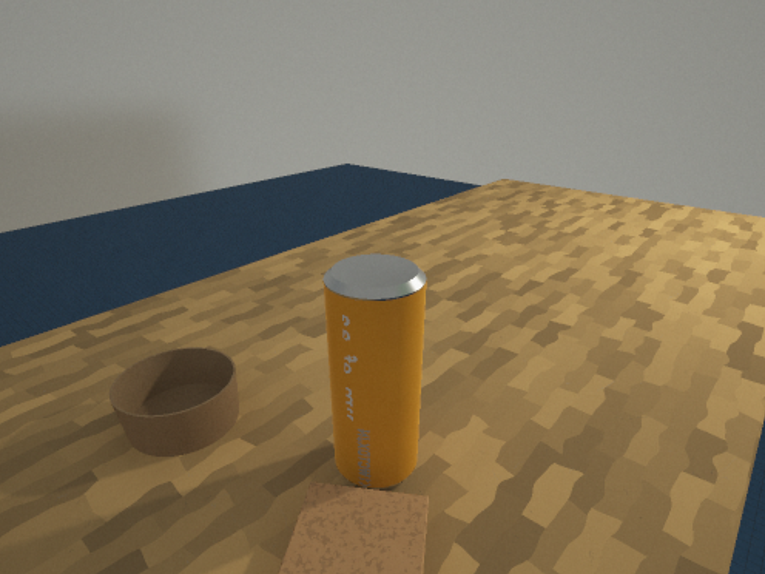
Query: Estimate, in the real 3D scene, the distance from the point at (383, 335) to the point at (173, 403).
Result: 20 cm.
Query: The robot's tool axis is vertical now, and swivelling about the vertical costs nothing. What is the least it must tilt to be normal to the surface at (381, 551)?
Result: 0 deg.
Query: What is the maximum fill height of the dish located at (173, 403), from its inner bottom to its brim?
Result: 3 cm.
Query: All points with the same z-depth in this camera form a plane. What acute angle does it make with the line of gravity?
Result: 24 deg.
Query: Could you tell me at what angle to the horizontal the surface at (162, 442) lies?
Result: 85 deg.
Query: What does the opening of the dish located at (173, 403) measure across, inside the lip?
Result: 8 cm.
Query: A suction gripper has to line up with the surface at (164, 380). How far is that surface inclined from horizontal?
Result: 85 deg.
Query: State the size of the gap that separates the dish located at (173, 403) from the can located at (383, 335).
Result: 8 cm.
